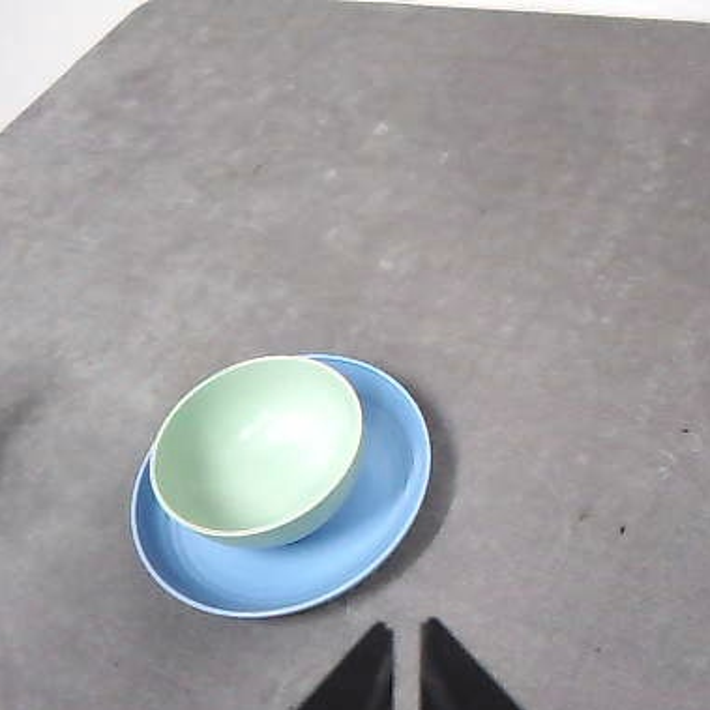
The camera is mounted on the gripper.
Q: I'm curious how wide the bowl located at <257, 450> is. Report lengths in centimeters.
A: 13.1 centimeters
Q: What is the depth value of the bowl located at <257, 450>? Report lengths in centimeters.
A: 56.9 centimeters
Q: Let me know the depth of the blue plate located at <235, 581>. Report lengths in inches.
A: 20.7 inches
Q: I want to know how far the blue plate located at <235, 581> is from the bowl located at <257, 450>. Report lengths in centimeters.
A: 9.2 centimeters
